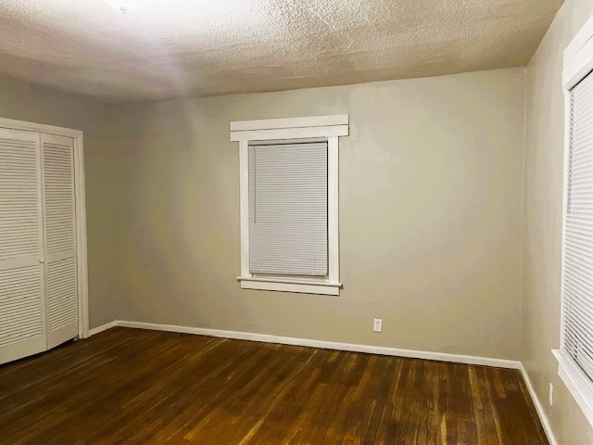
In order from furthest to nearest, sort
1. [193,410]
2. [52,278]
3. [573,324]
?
[52,278], [193,410], [573,324]

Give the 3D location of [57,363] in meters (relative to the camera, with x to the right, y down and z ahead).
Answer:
(-2.15, 1.27, 3.91)

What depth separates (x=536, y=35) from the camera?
9.27 feet

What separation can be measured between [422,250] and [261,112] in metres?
2.05

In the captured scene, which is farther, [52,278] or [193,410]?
[52,278]

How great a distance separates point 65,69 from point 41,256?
175 cm

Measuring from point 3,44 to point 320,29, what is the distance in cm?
215

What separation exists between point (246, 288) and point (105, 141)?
7.53 ft

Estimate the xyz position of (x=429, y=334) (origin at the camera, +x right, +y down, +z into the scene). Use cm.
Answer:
(120, 101, 392)

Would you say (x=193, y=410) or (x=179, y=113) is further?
(x=179, y=113)

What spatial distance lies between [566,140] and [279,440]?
2363 millimetres

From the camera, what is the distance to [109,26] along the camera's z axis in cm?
262

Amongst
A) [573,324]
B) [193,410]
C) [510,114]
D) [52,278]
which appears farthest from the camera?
[52,278]

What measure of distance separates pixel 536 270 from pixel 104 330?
4342 millimetres

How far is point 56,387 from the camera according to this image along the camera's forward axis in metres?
3.43

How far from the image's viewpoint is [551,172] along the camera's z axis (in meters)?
2.63

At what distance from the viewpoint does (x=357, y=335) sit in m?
4.16

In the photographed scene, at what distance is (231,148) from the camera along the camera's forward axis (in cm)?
449

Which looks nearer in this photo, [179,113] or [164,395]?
[164,395]

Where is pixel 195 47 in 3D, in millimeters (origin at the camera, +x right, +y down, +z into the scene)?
(-703, -1210, 3016)

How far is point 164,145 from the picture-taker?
4.75 m

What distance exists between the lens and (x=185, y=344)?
4.42 m

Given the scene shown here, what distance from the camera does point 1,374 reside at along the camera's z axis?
369 centimetres
